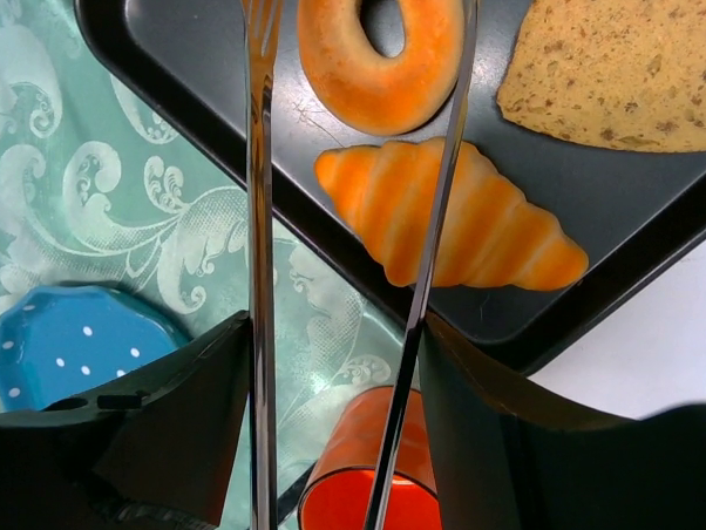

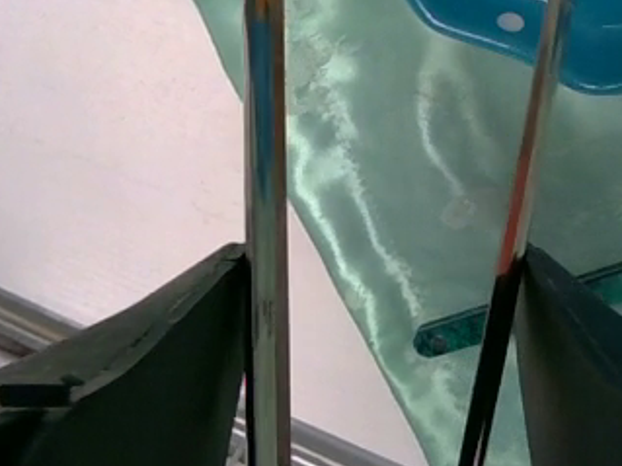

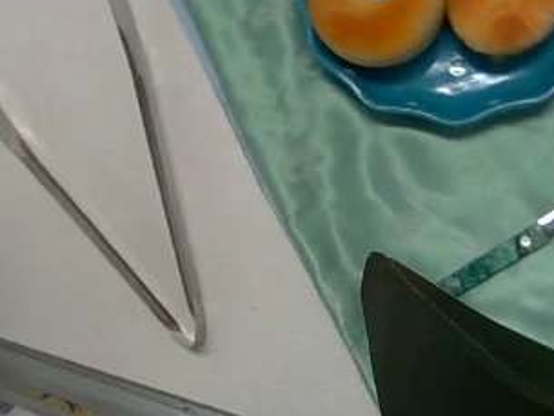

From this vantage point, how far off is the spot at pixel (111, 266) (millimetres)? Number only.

500

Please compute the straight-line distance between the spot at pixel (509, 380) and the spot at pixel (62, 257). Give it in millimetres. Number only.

462

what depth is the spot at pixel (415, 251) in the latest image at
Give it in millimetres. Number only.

443

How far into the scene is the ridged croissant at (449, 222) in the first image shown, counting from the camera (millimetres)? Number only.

223

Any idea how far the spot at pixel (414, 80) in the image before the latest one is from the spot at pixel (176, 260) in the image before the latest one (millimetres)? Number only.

144

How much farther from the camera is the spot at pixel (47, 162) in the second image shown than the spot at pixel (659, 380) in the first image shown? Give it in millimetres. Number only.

81

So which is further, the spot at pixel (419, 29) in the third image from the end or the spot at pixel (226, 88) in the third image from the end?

spot at pixel (226, 88) in the third image from the end

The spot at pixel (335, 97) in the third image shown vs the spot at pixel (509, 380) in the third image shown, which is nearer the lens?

spot at pixel (509, 380) in the third image shown

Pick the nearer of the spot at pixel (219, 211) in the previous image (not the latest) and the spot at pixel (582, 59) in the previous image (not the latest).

spot at pixel (582, 59) in the previous image (not the latest)

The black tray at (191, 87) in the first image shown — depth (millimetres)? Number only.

273

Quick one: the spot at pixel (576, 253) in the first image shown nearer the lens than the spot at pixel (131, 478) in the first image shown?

No.

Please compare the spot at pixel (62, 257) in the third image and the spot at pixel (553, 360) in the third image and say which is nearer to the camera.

spot at pixel (553, 360) in the third image

